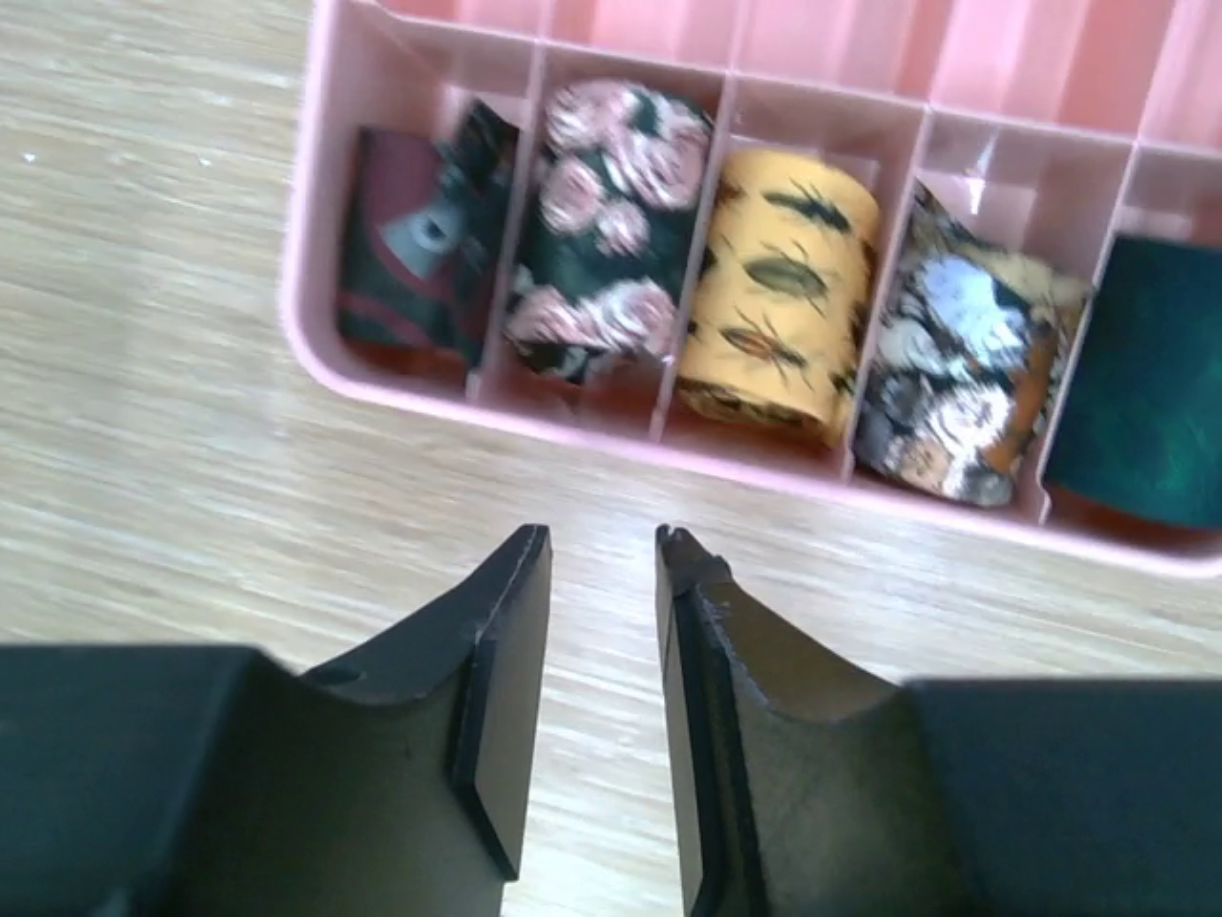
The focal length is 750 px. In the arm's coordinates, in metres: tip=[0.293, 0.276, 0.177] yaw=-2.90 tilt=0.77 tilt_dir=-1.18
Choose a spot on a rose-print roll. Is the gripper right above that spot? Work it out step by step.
Rose-print roll: at (608, 230)
Going straight down, the gripper lands at: (663, 457)
Offset right in the picture ≈ -0.009 m
Offset up in the picture ≈ 0.075 m
Picture right, in the arm's axes = (cos(yaw), sin(yaw)) = (cos(-2.90), sin(-2.90)) = (-0.971, -0.239)
Picture up, in the arm's axes = (-sin(yaw), cos(yaw)) = (0.239, -0.971)
Move = offset right * picture right + offset up * picture up = -0.009 * (-0.971, -0.239) + 0.075 * (0.239, -0.971) = (0.027, -0.071) m
Goal = tip + move = (0.293, 0.276) + (0.027, -0.071) = (0.320, 0.205) m
Length of the move = sqrt(0.027^2 + (-0.071)^2) = 0.076 m
Lined up (within 0.02 m)? 0.076 >= 0.02, so no
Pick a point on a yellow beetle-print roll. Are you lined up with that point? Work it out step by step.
Yellow beetle-print roll: at (783, 295)
Going straight down, the gripper lands at: (663, 457)
Offset right in the picture ≈ 0.041 m
Offset up in the picture ≈ 0.057 m
Picture right, in the arm's axes = (cos(yaw), sin(yaw)) = (cos(-2.90), sin(-2.90)) = (-0.971, -0.239)
Picture up, in the arm's axes = (-sin(yaw), cos(yaw)) = (0.239, -0.971)
Move = offset right * picture right + offset up * picture up = 0.041 * (-0.971, -0.239) + 0.057 * (0.239, -0.971) = (-0.026, -0.065) m
Goal = tip + move = (0.293, 0.276) + (-0.026, -0.065) = (0.267, 0.211) m
Length of the move = sqrt((-0.026)^2 + (-0.065)^2) = 0.070 m
Lined up (within 0.02 m)? 0.070 >= 0.02, so no
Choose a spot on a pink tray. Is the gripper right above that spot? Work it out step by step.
Pink tray: at (1072, 113)
Going straight down, the gripper lands at: (663, 457)
Offset right in the picture ≈ 0.148 m
Offset up in the picture ≈ 0.130 m
Picture right, in the arm's axes = (cos(yaw), sin(yaw)) = (cos(-2.90), sin(-2.90)) = (-0.971, -0.239)
Picture up, in the arm's axes = (-sin(yaw), cos(yaw)) = (0.239, -0.971)
Move = offset right * picture right + offset up * picture up = 0.148 * (-0.971, -0.239) + 0.130 * (0.239, -0.971) = (-0.113, -0.162) m
Goal = tip + move = (0.293, 0.276) + (-0.113, -0.162) = (0.180, 0.114) m
Length of the move = sqrt((-0.113)^2 + (-0.162)^2) = 0.198 m
Lined up (within 0.02 m)? 0.198 >= 0.02, so no
